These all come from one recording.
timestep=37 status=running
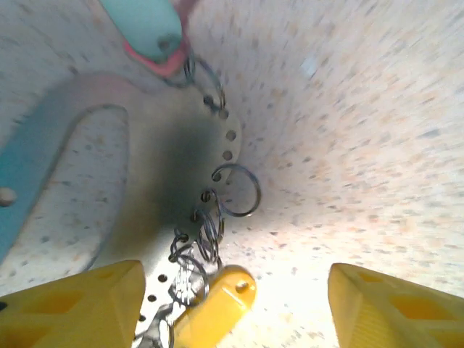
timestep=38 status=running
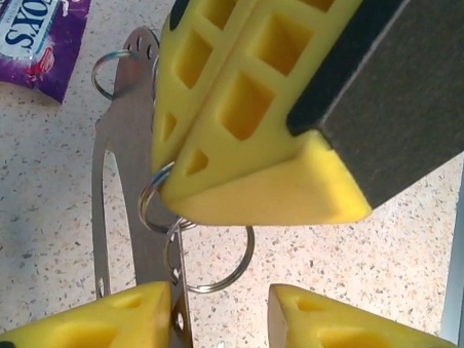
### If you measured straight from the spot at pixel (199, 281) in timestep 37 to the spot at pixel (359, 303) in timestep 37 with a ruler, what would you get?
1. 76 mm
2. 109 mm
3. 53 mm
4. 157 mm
1.

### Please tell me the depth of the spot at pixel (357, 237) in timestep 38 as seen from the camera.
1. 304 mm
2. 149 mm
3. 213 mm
1.

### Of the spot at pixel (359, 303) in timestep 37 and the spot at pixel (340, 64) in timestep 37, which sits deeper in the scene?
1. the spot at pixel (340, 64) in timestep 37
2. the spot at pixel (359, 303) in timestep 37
1.

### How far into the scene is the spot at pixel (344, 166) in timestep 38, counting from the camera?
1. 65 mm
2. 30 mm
1.

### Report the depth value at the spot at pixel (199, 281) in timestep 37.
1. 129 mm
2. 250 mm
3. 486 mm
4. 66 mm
1.

